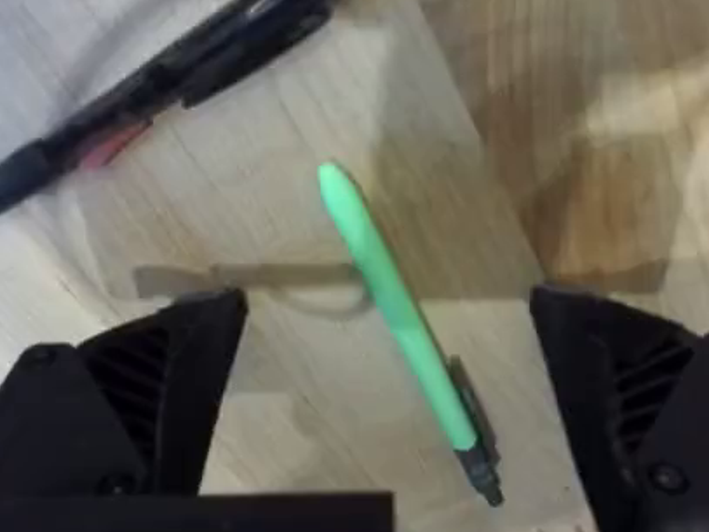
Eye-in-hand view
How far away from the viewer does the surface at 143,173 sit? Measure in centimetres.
19.0cm
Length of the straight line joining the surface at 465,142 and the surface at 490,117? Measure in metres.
0.010m
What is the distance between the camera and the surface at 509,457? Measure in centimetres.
23.7cm
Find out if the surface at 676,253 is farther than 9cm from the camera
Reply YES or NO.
YES
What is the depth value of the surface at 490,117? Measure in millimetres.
177mm
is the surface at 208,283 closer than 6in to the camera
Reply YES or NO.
NO
